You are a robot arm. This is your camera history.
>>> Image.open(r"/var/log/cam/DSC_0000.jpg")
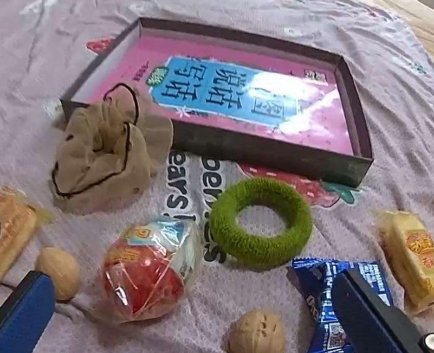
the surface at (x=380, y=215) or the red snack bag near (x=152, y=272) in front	The red snack bag near (x=152, y=272).
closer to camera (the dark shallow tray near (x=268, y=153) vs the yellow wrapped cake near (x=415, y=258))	The yellow wrapped cake.
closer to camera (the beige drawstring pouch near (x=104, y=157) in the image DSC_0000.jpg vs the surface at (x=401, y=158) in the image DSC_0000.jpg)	The beige drawstring pouch near (x=104, y=157) in the image DSC_0000.jpg.
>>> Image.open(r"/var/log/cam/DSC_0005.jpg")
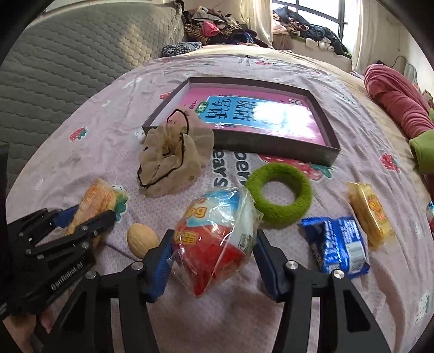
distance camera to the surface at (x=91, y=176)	20.5 cm.
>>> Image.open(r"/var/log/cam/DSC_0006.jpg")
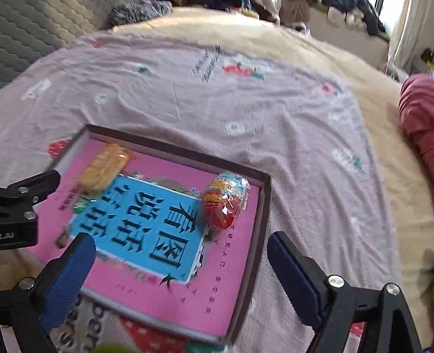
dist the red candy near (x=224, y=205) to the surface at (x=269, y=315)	14.3 cm.
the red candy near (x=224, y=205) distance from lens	25.3 cm.
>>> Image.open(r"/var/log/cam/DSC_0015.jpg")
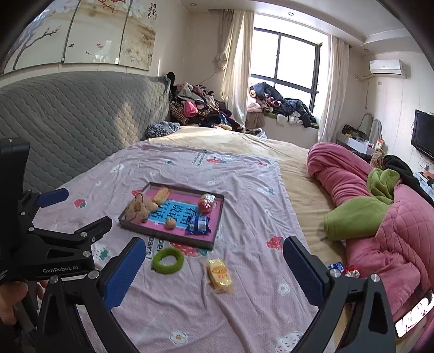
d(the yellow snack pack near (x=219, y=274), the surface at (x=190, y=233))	17.0 cm.
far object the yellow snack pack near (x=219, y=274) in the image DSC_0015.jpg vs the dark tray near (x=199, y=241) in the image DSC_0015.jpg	The dark tray.
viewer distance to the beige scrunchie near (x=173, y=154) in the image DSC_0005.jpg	18.9 cm.
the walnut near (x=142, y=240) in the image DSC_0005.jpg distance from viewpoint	13.5 cm.
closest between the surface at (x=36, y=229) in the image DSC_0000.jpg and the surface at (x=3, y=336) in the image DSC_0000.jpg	The surface at (x=3, y=336) in the image DSC_0000.jpg.
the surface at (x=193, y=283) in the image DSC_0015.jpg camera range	33.3 cm.
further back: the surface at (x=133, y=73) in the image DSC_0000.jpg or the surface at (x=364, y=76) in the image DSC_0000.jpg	The surface at (x=364, y=76) in the image DSC_0000.jpg.
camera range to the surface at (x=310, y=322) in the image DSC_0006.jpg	7.2 cm.
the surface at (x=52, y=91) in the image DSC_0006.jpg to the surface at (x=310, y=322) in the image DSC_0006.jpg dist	59.5 cm.
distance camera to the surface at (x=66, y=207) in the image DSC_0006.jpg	26.1 cm.
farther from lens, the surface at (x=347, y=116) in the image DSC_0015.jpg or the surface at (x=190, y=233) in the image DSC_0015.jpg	The surface at (x=347, y=116) in the image DSC_0015.jpg.
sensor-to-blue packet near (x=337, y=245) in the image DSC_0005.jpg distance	11.3 cm.
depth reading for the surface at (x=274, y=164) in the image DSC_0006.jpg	36.2 cm.
